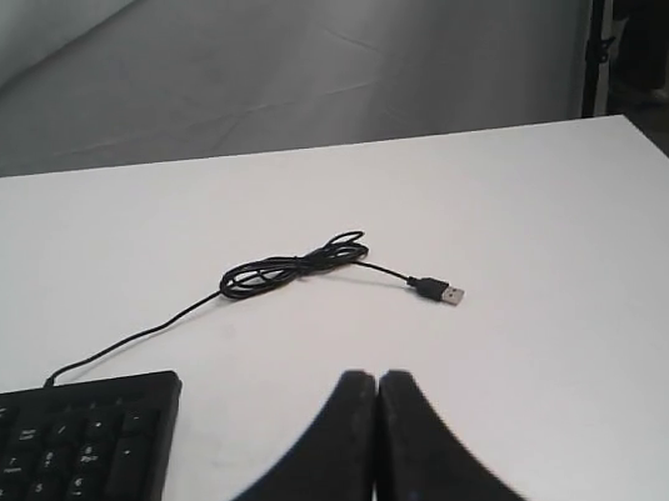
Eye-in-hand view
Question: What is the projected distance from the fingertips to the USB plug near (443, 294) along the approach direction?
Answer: Around 29.8 cm.

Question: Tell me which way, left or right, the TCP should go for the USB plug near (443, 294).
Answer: Right.

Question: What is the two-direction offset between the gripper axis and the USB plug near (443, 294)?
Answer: Right: 5.5 cm and down: 9.0 cm.

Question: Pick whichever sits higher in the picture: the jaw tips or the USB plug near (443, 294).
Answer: The USB plug near (443, 294).

